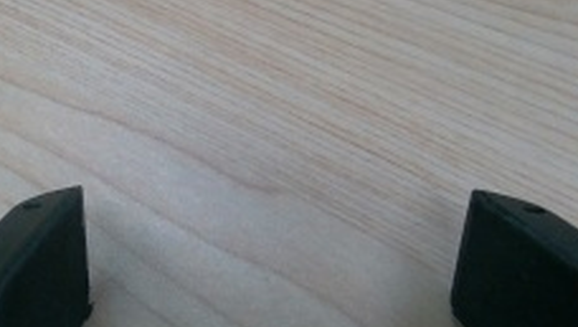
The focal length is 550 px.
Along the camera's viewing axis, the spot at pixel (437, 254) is 113 mm out.
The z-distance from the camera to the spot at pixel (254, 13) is 144 mm.
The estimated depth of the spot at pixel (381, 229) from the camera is 115 mm.
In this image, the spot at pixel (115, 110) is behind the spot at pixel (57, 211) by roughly 51 mm.
